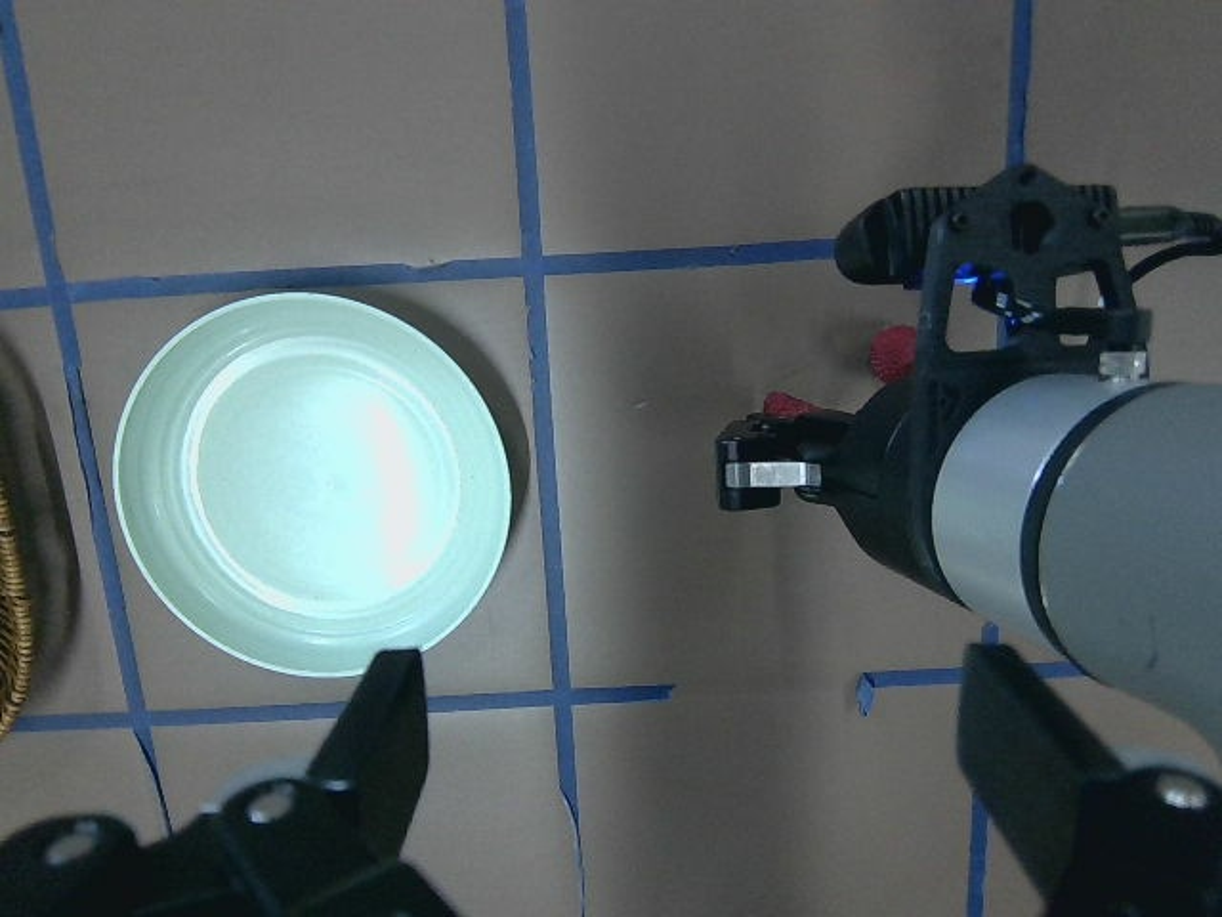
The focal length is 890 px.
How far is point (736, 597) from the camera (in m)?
0.491
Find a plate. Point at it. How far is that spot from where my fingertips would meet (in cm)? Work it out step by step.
Where the fingertips would meet: pixel (690, 671), depth ≈ 15.9 cm
Plate: pixel (312, 472), depth ≈ 46.6 cm
Forward = object depth - fingertip depth = 46.6 - 15.9 = 30.7 cm
Right of the fingertips ≈ -17.5 cm
Down from the fingertips ≈ -2.9 cm
Straight-line distance = sqrt(forward^2 + right^2 + down^2) = sqrt(30.7^2 + (-17.5)^2 + (-2.9)^2) = 35.5 cm
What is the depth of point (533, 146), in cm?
43.3
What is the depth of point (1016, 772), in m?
0.124
